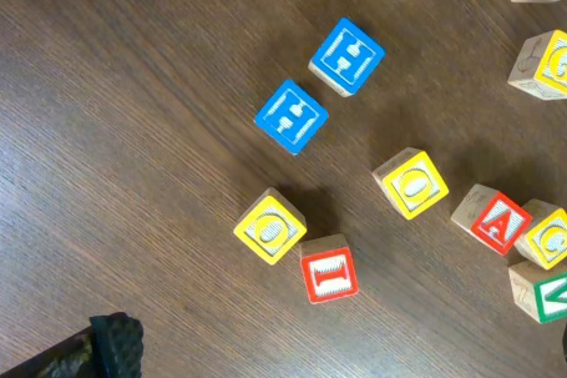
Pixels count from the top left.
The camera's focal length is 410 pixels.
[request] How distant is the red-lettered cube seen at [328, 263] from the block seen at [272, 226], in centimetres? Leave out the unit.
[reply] 3.9
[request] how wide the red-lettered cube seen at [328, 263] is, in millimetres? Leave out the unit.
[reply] 30
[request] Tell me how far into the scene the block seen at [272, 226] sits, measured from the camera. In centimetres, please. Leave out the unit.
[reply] 22.9
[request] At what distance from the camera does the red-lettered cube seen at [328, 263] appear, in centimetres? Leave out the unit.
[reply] 23.6
